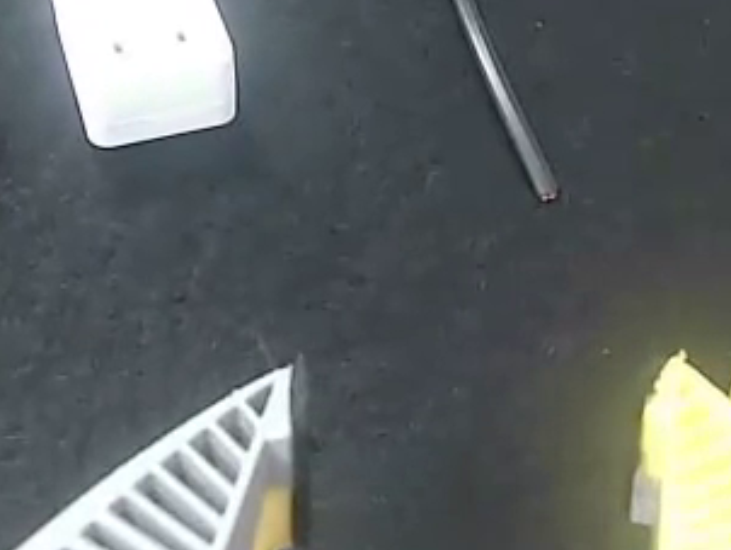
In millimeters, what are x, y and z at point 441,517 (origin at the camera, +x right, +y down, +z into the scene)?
(13, 42, 190)

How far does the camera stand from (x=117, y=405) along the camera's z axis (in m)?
0.20

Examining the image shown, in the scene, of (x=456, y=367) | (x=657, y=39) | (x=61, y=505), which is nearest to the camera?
(x=61, y=505)

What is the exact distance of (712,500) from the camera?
11.2cm

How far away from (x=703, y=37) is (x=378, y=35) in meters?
0.08

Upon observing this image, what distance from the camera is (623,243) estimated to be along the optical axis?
225mm

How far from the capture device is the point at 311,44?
0.24 meters

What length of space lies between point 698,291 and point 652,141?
0.126ft

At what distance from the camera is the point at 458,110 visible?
238mm

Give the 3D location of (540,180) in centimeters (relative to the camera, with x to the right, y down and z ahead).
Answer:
(3.7, -2.0, 22.8)

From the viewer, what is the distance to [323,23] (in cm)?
24.7

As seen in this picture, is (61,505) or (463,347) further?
(463,347)

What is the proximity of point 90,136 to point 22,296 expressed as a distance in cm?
3.6

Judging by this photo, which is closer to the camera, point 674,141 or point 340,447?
point 340,447

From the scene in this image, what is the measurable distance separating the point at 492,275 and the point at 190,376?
6.2 centimetres

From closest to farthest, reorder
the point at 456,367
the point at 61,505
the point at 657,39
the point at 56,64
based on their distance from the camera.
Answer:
the point at 61,505, the point at 456,367, the point at 56,64, the point at 657,39

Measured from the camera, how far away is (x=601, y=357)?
0.689 feet

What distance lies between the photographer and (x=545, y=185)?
228 millimetres

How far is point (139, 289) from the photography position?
207 mm

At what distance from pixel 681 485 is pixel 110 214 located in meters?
0.13

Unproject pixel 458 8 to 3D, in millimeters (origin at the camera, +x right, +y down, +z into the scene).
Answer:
(21, -61, 250)

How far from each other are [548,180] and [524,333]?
0.04m

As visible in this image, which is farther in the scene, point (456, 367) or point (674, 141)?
point (674, 141)
